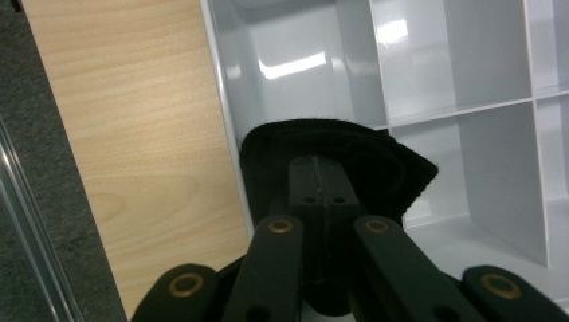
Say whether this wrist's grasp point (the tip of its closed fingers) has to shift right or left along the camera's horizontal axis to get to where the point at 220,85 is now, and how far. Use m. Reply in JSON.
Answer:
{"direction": "left", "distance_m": 0.031}

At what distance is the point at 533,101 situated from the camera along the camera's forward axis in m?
0.119

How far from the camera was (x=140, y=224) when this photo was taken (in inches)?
7.16

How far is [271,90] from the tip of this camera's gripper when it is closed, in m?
0.078

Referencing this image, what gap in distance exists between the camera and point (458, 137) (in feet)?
0.575

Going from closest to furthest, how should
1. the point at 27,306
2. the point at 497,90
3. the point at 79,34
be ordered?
the point at 497,90 → the point at 79,34 → the point at 27,306

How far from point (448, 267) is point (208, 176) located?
0.458 feet

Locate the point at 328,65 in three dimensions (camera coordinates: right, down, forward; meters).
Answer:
(0.025, -0.056, 0.170)

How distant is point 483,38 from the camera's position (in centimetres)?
14.0

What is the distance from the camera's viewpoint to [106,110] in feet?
0.565

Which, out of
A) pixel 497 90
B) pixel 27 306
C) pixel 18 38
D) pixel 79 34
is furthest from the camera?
pixel 27 306

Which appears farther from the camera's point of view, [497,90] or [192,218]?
[192,218]

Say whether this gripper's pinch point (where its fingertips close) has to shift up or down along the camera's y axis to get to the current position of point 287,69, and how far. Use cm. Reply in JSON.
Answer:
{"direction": "up", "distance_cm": 6.1}

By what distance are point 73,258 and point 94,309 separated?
0.564ft

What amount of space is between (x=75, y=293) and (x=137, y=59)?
0.995 meters

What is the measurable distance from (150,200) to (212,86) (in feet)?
0.262

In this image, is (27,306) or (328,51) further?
(27,306)

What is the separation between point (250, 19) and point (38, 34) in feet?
0.401

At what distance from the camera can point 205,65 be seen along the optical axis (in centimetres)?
17.0

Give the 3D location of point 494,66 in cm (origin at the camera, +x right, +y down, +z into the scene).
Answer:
(9.9, -4.5, 13.6)

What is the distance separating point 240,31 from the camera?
15.4cm

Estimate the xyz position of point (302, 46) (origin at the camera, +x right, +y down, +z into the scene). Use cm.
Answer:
(1.0, -6.7, 16.8)

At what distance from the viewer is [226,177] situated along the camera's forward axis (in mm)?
179

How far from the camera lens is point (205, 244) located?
18.4cm

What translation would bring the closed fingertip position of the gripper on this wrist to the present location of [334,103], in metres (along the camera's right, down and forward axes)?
(0.020, -0.041, 0.059)

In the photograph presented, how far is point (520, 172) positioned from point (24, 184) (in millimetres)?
1098

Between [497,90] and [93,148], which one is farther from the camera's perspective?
[93,148]
